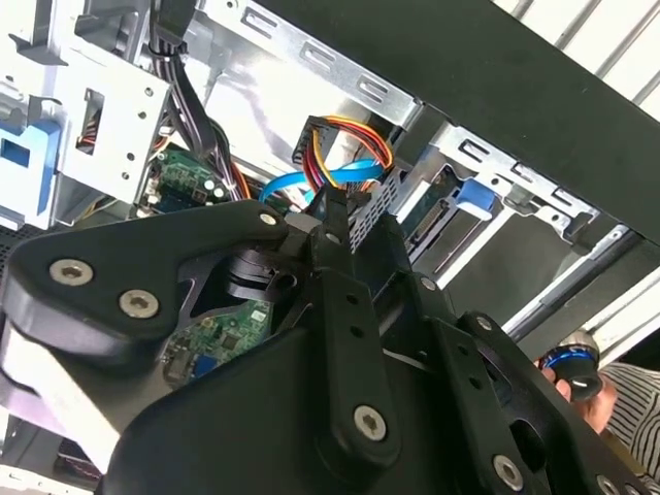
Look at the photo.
Prompt: How far does the camera sit from the surface at <271, 268> in inches? Digits only.
Response: 4.3

Prompt: How far does the camera sit from the surface at <589, 237> in inches? Digits only.
Response: 7.0

Prompt: How far does the camera sit from the surface at <383, 289> in inches? Digits only.
Response: 5.0

Prompt: How far does the camera sit from the surface at <484, 409> in inches? Digits only.
Response: 3.1

Prompt: How far does the camera sit from the surface at <628, 80> in inches? Digits only.
Response: 12.0

Prompt: How far does the camera sit from the surface at <370, 85> in inches? Digits only.
Response: 5.7

Prompt: Where along the depth axis is the surface at <546, 140>, counting from the camera in inches? Digits only.
Response: 5.9

